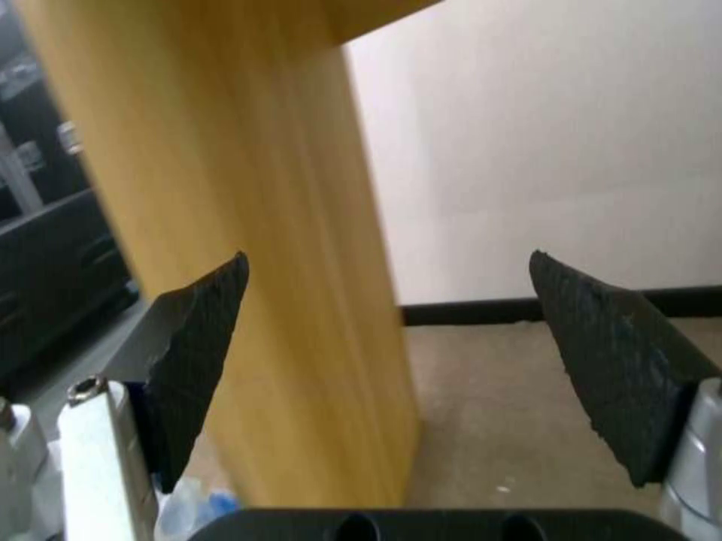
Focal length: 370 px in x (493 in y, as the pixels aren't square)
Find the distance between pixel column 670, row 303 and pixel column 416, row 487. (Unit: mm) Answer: 581mm
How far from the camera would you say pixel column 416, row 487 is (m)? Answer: 0.656m
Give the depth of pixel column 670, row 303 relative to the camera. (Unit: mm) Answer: 724mm
